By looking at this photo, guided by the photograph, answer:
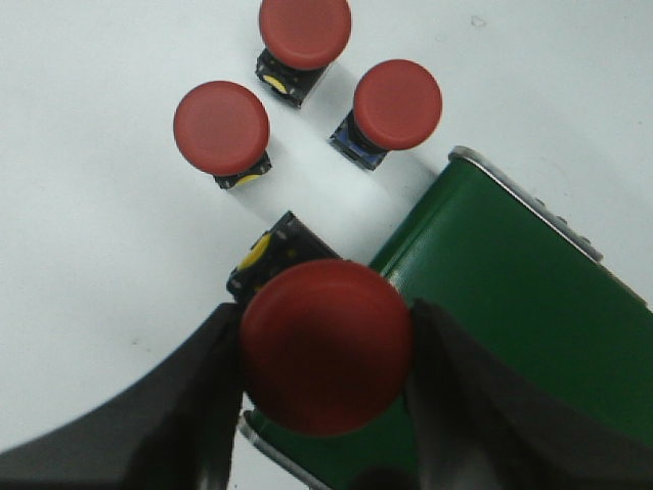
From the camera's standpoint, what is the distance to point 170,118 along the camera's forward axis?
0.891 feet

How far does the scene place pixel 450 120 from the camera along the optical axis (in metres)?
0.29

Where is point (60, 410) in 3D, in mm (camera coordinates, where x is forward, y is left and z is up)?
(275, 142, -88)

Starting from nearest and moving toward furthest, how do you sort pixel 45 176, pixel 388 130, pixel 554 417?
1. pixel 554 417
2. pixel 388 130
3. pixel 45 176

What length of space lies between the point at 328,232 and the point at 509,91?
0.13 metres

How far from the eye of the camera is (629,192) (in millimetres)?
303

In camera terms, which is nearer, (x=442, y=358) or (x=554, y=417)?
(x=554, y=417)

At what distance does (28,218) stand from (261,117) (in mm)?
150

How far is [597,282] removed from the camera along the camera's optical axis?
22.7 centimetres

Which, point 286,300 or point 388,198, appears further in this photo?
point 388,198

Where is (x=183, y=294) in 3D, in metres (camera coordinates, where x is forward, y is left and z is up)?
(0.278, 0.078, -0.027)

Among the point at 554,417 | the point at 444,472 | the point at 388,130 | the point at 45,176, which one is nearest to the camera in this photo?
the point at 554,417

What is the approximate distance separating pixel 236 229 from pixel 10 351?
13.4cm

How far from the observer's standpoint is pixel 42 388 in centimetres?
27.3

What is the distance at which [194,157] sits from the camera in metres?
0.20

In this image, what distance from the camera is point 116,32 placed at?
0.27m

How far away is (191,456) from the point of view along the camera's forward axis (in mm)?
83

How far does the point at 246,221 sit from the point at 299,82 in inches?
3.24

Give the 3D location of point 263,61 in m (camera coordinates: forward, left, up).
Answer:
(0.237, 0.030, 0.088)

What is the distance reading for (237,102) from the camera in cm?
20.2

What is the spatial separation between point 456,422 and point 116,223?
9.03 inches

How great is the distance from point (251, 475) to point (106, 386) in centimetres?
9.3
